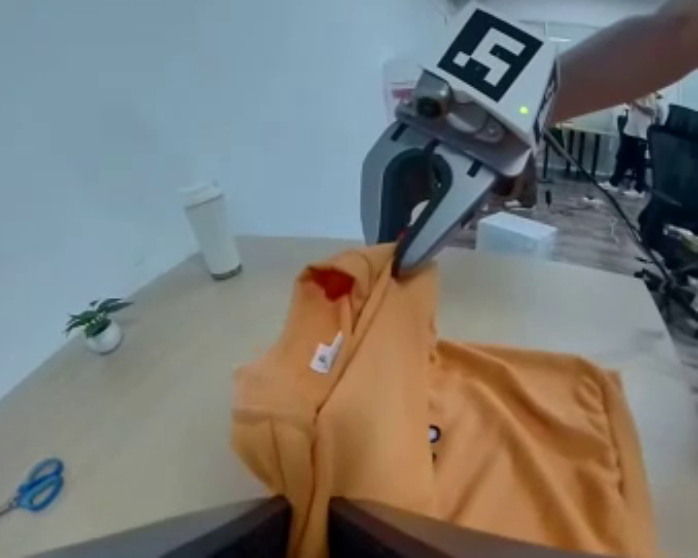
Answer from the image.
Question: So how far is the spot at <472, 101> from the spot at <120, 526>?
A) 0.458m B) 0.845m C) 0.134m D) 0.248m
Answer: A)

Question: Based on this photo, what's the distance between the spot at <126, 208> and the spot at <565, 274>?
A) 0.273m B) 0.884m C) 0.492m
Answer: B)

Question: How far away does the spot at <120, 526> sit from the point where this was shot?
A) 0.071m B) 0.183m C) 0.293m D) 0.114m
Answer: B)

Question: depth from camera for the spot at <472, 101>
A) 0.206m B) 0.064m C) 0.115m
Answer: A)

